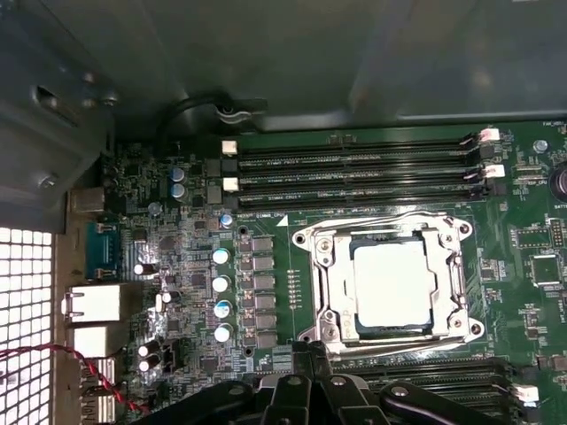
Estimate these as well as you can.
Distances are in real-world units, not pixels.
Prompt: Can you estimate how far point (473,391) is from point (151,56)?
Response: Around 22.4 cm, point to point.

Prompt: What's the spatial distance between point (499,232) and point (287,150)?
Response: My estimate is 13.1 cm.

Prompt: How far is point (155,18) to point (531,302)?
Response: Roughly 23.0 cm in a straight line.

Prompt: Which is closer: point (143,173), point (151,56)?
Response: Point (151,56) is in front.

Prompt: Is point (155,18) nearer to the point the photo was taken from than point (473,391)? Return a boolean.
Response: True

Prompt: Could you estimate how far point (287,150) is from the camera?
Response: Estimated at 20.2 cm.

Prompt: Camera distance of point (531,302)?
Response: The camera is 19.6 cm from point (531,302).

